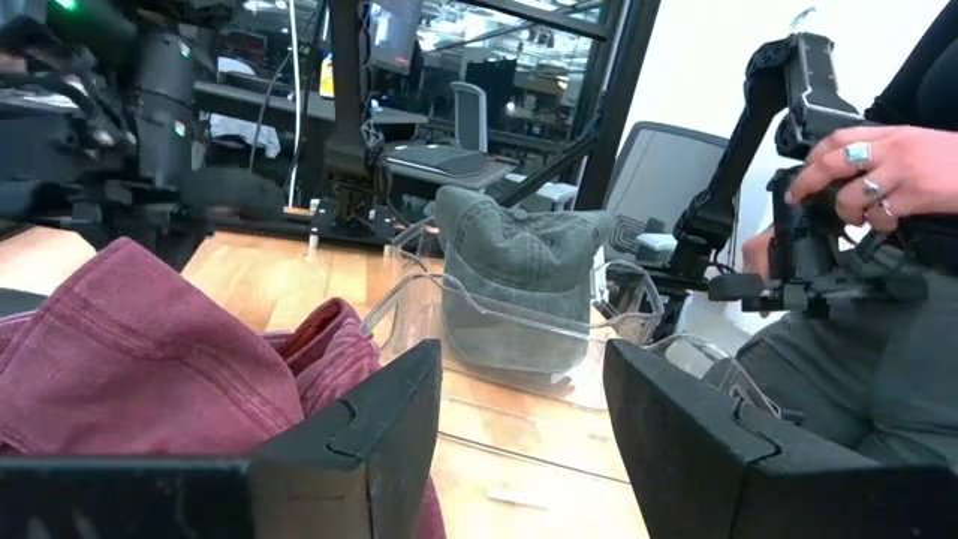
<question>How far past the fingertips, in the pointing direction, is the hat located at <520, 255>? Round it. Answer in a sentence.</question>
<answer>Ignoring sideways offset, the hat located at <520, 255> is ahead of the fingertips along the approach axis by 34cm.</answer>
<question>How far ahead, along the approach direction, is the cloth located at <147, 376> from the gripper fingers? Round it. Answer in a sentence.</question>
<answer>In the pointing direction, the distance still to close between the jaws and the cloth located at <147, 376> is 8cm.</answer>
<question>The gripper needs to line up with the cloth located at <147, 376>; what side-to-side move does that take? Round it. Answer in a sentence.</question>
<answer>The left/right displacement of the cloth located at <147, 376> relative to the tool tip is 15cm left.</answer>
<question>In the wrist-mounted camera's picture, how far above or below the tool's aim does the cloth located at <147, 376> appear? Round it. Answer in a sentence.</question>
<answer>On the wrist cam picture, the cloth located at <147, 376> is away from where the fingers aim, vertically, by 6cm down.</answer>
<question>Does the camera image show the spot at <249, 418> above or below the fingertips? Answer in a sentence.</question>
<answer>The spot at <249, 418> appears below the fingertips in the camera image.</answer>
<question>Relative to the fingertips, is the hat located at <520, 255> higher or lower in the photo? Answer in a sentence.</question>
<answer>In the photo, the hat located at <520, 255> appears higher than the fingertips.</answer>
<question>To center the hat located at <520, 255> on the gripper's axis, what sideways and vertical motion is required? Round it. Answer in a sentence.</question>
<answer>The in-plane displacement from the gripper axis to the hat located at <520, 255> amounts to 2cm right and 8cm down.</answer>
